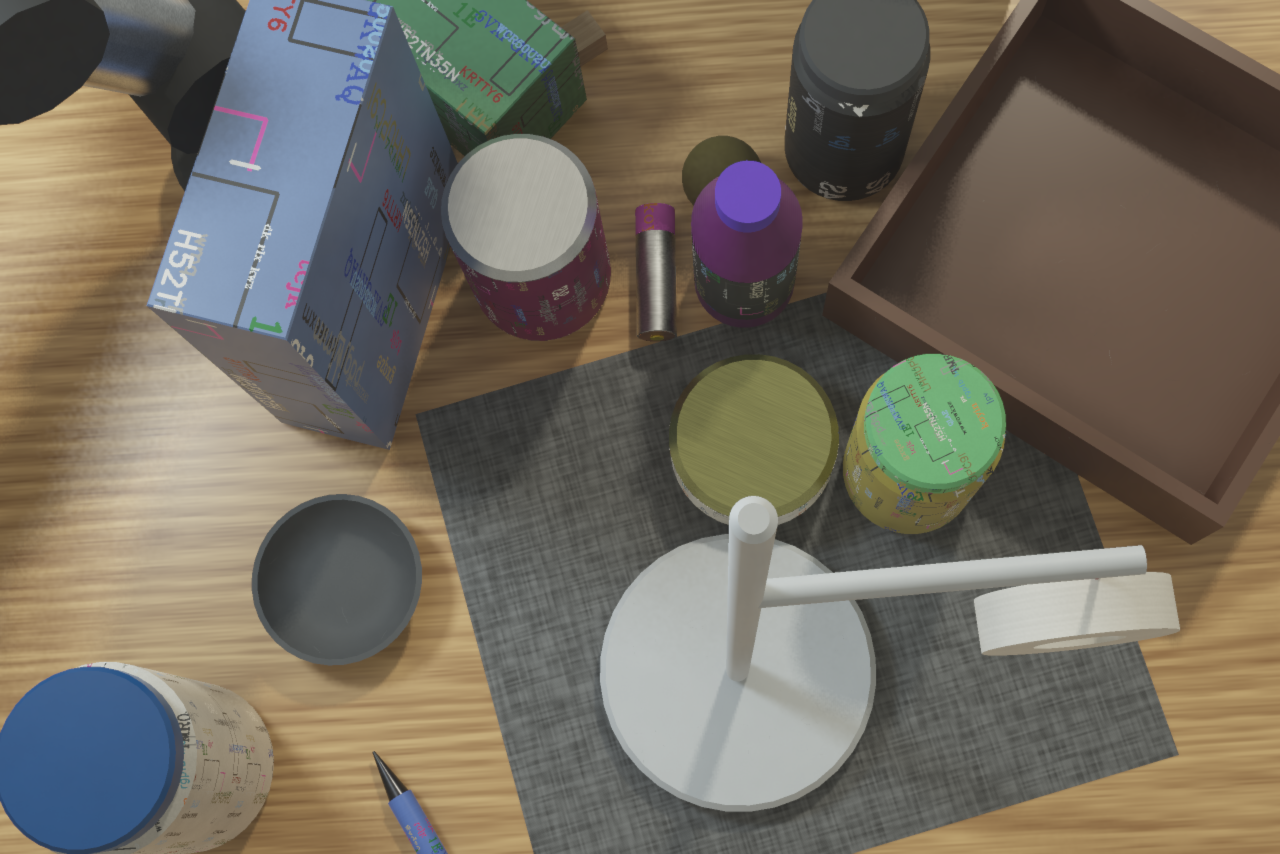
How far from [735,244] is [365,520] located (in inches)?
9.49

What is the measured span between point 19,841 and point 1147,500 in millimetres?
588

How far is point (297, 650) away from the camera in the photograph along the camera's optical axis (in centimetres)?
82.9

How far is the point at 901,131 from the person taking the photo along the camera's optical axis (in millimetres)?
813

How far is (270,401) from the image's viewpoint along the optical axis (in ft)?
2.689

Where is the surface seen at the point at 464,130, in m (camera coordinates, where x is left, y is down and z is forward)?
(0.090, -0.152, 0.853)

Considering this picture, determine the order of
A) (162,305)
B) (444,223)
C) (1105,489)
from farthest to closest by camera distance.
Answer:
(1105,489)
(444,223)
(162,305)

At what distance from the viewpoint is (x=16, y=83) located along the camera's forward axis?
2.118 feet

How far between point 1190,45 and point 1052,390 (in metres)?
0.188

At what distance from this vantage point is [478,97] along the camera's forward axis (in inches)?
32.72

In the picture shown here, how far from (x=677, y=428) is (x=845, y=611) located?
0.405 ft

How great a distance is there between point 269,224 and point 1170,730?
1.623ft

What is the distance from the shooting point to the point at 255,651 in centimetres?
85.1

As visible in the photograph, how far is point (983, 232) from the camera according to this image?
87.8 cm

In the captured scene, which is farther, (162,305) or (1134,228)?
(1134,228)

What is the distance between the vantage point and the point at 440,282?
2.922 ft

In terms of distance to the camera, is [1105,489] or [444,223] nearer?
[444,223]

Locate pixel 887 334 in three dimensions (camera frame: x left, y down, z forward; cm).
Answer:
(-12.5, -4.7, 83.7)

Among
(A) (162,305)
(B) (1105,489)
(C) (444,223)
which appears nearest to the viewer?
(A) (162,305)

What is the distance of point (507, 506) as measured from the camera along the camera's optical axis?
86.1cm

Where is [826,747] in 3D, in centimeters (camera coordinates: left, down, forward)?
(-9.1, 15.7, 81.3)

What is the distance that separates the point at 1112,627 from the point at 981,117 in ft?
1.362

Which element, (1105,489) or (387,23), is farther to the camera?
(1105,489)
